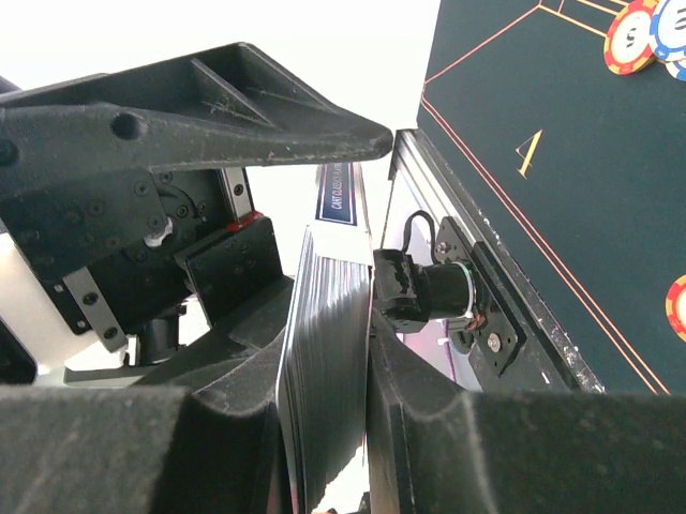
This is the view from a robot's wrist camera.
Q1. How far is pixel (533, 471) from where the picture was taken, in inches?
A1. The camera is 1.2in from pixel (533, 471).

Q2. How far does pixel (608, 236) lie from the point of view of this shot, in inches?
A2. 11.3in, roughly.

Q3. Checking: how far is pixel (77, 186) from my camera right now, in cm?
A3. Its depth is about 14.3cm.

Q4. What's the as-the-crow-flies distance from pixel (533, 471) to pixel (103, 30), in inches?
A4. I get 25.3in.

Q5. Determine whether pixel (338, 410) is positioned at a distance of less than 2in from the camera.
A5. nope

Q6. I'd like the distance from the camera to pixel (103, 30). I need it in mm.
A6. 508mm.

